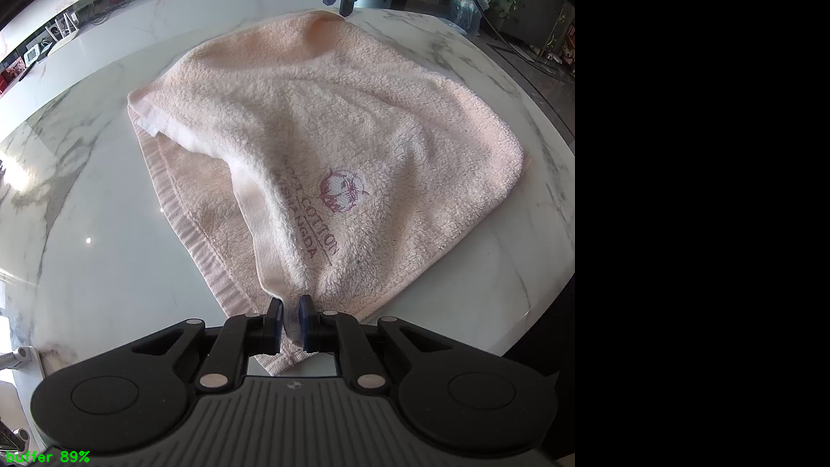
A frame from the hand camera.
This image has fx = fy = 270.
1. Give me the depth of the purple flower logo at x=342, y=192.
0.175 metres
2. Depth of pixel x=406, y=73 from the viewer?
0.238 metres
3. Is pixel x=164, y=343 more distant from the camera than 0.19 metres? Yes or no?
No
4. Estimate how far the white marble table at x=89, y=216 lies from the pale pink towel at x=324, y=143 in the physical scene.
0.209 metres
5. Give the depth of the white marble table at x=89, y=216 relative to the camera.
0.187 metres
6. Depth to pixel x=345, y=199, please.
0.173 metres
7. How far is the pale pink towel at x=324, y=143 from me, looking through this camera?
0.191 metres
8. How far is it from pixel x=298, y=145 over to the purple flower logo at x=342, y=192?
0.049 metres
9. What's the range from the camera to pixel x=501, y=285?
0.166 metres
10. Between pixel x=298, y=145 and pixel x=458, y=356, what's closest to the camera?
Pixel x=458, y=356
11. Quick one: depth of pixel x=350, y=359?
0.069 metres
